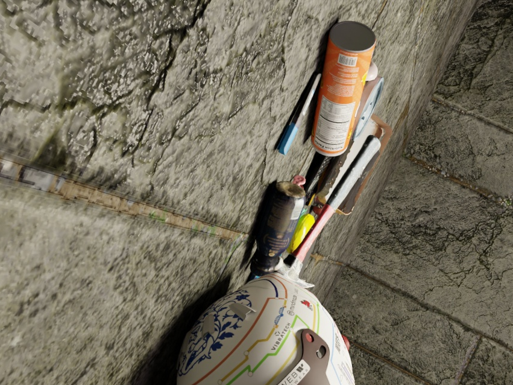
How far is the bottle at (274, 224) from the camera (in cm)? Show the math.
Edges: (291, 181), (256, 278)
Physical size across the view ~ 15.9 cm
Size in the image = sqrt((291 - 256)**2 + (278 - 181)**2) = 103 px
Focal length ~ 550 px
Distance from the camera = focal length * physical size / size in the image = 550 * 15.9 / 103 = 84.9 cm
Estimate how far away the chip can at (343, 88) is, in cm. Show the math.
Edges: (356, 22), (329, 156)
Physical size across the view ~ 20.2 cm
Size in the image = sqrt((356 - 329)**2 + (156 - 22)**2) = 137 px
Distance from the camera = focal length * physical size / size in the image = 550 * 20.2 / 137 = 81.1 cm
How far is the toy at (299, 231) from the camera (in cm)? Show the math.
Edges: (311, 214), (286, 251)
Physical size across the view ~ 9.1 cm
Size in the image = sqrt((311 - 286)**2 + (251 - 214)**2) = 45 px
Distance from the camera = focal length * physical size / size in the image = 550 * 9.1 / 45 = 111.2 cm
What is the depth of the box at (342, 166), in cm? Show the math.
Edges: (385, 122), (337, 212)
Physical size across the view ~ 20.5 cm
Size in the image = sqrt((385 - 337)**2 + (212 - 122)**2) = 102 px
Distance from the camera = focal length * physical size / size in the image = 550 * 20.5 / 102 = 110.5 cm
